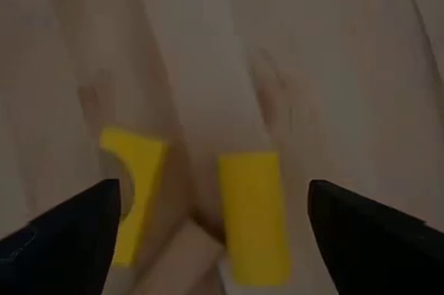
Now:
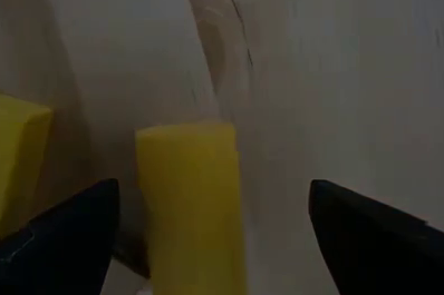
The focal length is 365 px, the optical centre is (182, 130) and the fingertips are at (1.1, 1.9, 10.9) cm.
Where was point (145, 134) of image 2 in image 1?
[223, 158]
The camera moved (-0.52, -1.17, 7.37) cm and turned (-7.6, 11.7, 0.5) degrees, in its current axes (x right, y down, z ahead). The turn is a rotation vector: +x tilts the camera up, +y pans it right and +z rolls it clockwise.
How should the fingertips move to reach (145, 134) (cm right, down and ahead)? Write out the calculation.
In image 1: (223, 158)
Lens distortion: small
Corrected for the turn = (223, 158) rotated by (7.6, -11.7, -0.5) degrees = (148, 109)
Shift in y = 109 − 134 = -25 px
Pixels from centre = 109 − 130 = -21 px
Depth = (focal length × move down − pixels from centre × move ahead) / shift = (365 × (-1.17) − (-21) × 7.37) / (-25) = (-427.05 − (-154.77)) / (-25) = -272.28 / (-25) = 10.9 cm
Right of the camera = (x − centre x) × depth / focal length = (145 − 182) × 10.9 / 365 = -1.1 cm
Down from the camera = (y − centre y) × depth / focal length = (134 − 130) × 10.9 / 365 = 0.1 cm
From the fingertips = (right, down, depth) − fingertips = (-1.1, 0.1, 10.9) − (1.1, 1.9, 10.9) = (-2.2, -1.8, 0.0) cm
Is that point where the fingertips would close? maybe
